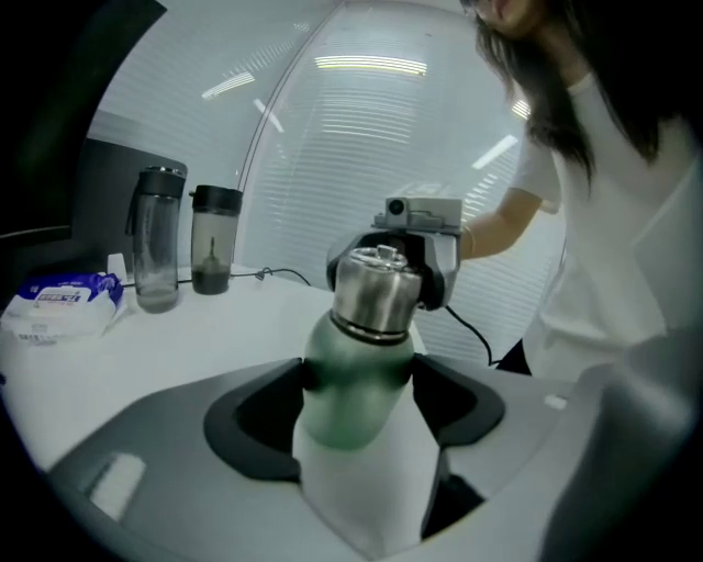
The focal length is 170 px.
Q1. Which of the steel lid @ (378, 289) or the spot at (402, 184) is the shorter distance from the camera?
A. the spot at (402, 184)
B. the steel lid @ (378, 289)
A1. B.

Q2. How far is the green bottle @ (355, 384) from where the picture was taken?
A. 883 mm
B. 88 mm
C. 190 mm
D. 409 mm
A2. B.

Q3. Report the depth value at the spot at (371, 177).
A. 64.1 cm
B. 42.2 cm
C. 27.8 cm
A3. B.

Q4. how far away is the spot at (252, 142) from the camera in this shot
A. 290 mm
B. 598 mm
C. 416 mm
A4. C.

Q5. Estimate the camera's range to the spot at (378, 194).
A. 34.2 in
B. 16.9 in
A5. B.

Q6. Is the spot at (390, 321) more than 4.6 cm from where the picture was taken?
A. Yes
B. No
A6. A.

